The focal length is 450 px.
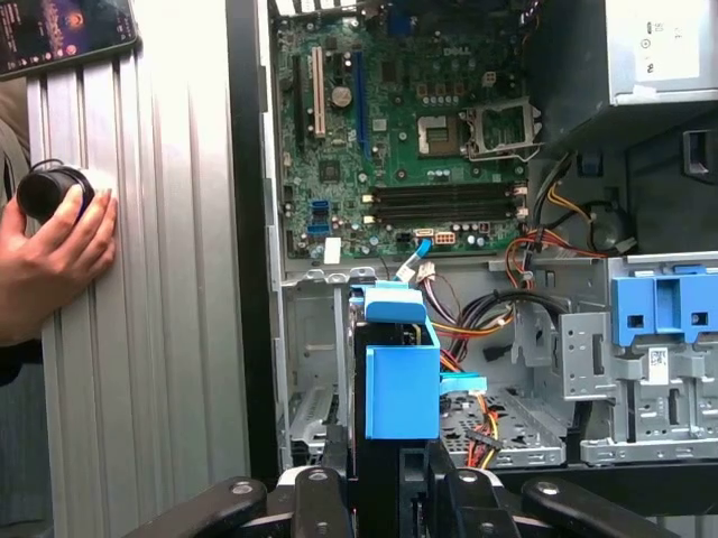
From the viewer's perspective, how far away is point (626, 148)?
43.4cm

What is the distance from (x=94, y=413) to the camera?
18.70 inches

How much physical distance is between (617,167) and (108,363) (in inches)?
22.61

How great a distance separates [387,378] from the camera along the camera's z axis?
119mm

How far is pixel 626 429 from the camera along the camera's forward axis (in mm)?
304

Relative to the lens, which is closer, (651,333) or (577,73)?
(651,333)

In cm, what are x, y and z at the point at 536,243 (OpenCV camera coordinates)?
(16.3, -2.9, 40.4)

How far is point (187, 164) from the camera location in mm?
467

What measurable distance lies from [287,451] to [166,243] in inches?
10.87

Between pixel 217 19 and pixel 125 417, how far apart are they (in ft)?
1.43

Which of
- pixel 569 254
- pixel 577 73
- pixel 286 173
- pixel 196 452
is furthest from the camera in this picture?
pixel 196 452

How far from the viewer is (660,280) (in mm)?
296

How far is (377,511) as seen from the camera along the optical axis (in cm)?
12.5

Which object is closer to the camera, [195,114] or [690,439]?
[690,439]

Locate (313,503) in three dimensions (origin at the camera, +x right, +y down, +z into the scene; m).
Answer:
(-0.010, 0.050, 0.096)

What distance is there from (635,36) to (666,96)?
47mm

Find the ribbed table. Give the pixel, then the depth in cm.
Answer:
(169,280), 47.2 cm

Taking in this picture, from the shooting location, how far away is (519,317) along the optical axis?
0.41 metres
